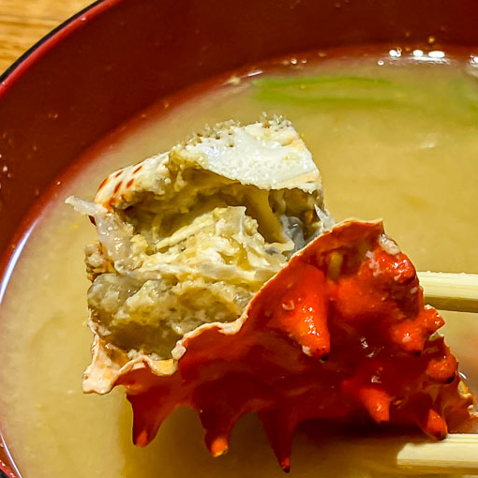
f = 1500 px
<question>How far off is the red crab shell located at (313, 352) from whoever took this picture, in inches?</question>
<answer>6.8 inches</answer>
